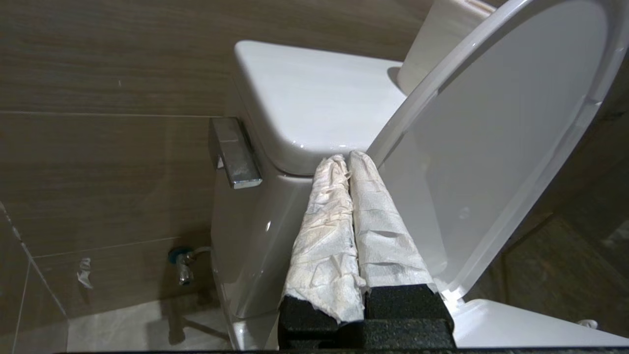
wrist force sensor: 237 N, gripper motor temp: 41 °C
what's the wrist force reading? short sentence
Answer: The wrist force sensor reads 237 N.
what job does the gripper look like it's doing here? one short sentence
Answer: It seems to be working around a toilet, likely handling the raised lid or seat.
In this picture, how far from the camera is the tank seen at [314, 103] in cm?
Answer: 28.5
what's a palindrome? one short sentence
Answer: A palindrome is a word or phrase that reads the same forwards and backwards.
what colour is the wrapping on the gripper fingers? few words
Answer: Off-white
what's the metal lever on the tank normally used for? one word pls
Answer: Flushing
